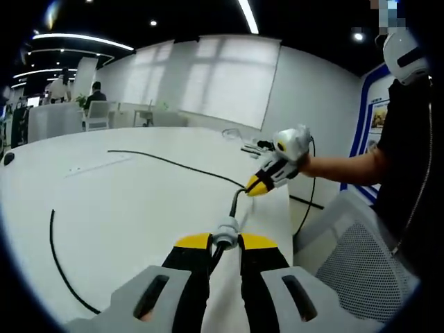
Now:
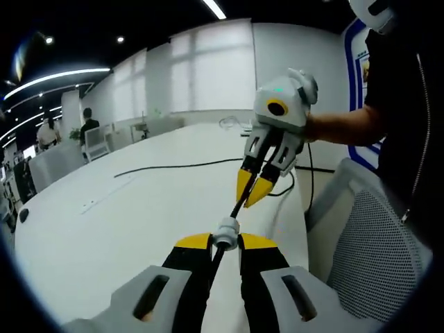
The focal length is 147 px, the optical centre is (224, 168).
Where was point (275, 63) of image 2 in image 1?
[291, 90]
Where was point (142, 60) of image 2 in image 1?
[167, 50]
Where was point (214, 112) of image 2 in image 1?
[219, 121]
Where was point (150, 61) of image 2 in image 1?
[174, 53]
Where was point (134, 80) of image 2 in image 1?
[153, 67]
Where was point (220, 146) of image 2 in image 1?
[219, 154]
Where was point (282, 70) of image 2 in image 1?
[296, 99]
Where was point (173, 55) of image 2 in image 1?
[198, 54]
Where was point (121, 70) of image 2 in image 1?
[143, 53]
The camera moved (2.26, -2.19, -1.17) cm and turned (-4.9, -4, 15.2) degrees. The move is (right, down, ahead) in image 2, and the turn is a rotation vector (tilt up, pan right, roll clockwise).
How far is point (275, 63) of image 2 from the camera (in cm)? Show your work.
Match in image 1: (291, 90)
Lens distortion: too large to triangulate
Estimated depth ≈ 172.5 cm
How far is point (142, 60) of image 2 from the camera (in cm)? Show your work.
Match in image 1: (167, 50)
Lens distortion: too large to triangulate
Estimated depth ≈ 231.7 cm
